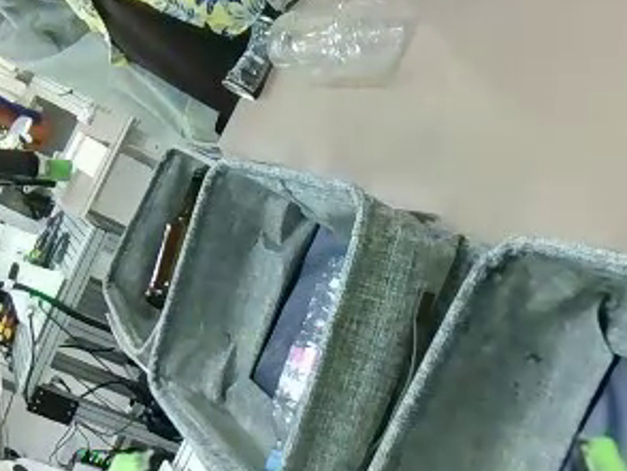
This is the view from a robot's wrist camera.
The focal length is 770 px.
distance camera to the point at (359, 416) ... 45.9 cm
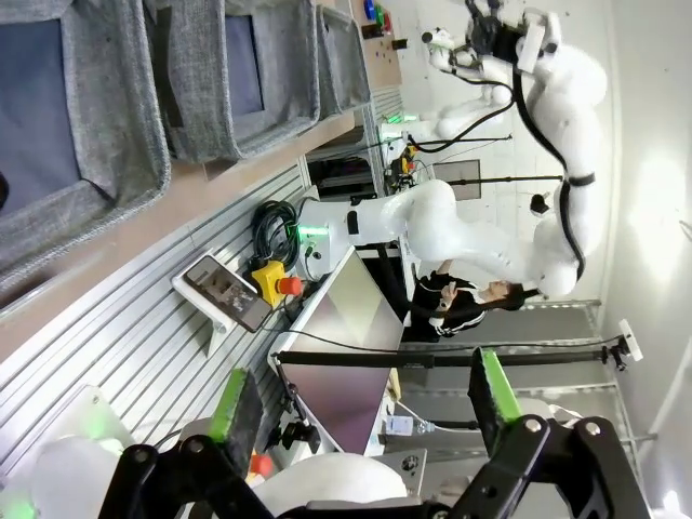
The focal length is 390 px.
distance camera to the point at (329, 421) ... 84.9 cm
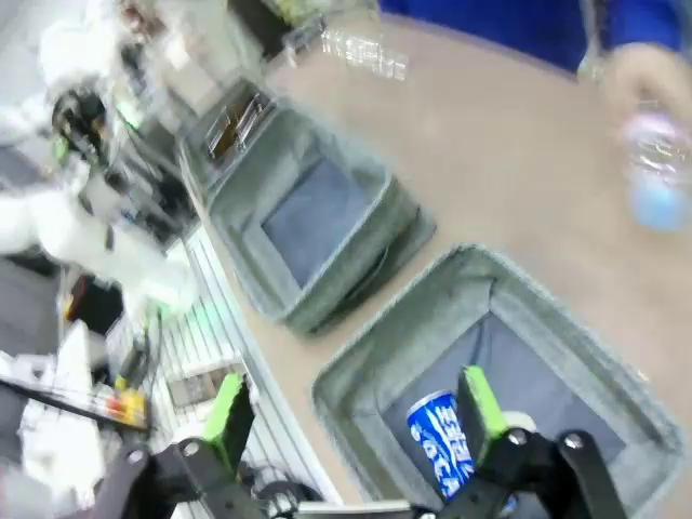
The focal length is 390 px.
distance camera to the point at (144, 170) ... 219.0 cm
